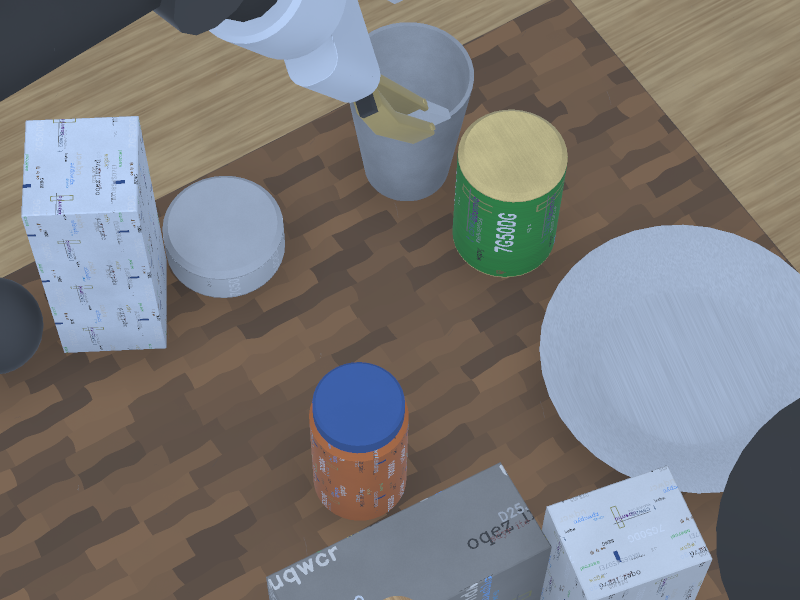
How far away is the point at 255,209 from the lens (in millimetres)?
1321

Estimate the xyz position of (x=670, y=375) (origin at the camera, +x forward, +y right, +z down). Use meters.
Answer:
(1.296, 0.187, 0.052)

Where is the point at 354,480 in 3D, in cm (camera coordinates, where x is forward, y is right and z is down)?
(118.1, -2.9, 11.4)

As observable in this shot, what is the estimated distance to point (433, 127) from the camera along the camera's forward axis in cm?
106.1

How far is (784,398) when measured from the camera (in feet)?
4.211

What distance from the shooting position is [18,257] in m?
2.074

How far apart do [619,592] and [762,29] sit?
1.286 m

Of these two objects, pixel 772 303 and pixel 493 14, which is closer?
pixel 772 303

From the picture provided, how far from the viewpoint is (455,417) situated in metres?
1.283

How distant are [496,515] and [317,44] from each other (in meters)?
0.336

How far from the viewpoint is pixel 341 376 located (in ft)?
3.809

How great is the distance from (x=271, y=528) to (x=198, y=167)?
953mm

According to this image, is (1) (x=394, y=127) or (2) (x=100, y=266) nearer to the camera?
(1) (x=394, y=127)

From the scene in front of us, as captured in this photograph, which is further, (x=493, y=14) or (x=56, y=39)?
(x=493, y=14)

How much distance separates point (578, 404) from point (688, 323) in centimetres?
10.8

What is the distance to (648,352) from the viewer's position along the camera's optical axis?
130.4 cm

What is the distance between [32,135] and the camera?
117.2 centimetres
